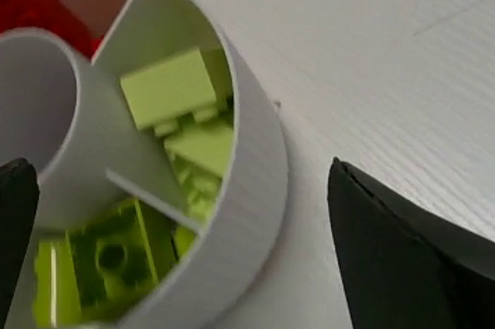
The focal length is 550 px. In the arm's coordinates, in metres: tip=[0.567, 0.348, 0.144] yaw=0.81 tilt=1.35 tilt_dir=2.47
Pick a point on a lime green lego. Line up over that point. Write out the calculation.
Lime green lego: at (103, 265)
Where the gripper would land: (282, 253)
Offset right in the image ≈ -0.044 m
Offset up in the image ≈ -0.017 m
Image right, in the arm's axes = (cos(yaw), sin(yaw)) = (cos(0.81), sin(0.81)) = (0.689, 0.724)
Image up, in the arm's axes = (-sin(yaw), cos(yaw)) = (-0.724, 0.689)
Move = offset right × image right + offset up × image up = -0.044 × (0.689, 0.724) + (-0.017) × (-0.724, 0.689) = (-0.018, -0.044) m
New position = tip + move = (0.567, 0.348) + (-0.018, -0.044) = (0.549, 0.304) m
Distance to move = √((-0.018)² + (-0.044)²) = 0.048 m
Lined up already (within 0.02 m)? 0.048 ≥ 0.02, so no
